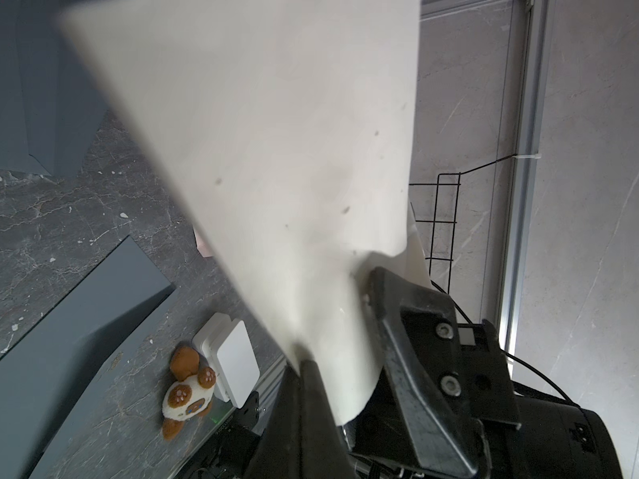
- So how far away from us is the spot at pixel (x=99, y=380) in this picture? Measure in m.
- 0.284 m
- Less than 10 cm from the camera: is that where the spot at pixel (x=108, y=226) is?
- no
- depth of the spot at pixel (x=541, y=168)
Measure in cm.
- 52.4 cm
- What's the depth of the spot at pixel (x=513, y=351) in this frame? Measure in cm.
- 57.3 cm
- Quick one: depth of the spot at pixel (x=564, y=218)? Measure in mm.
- 523 mm
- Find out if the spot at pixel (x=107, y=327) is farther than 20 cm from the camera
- yes
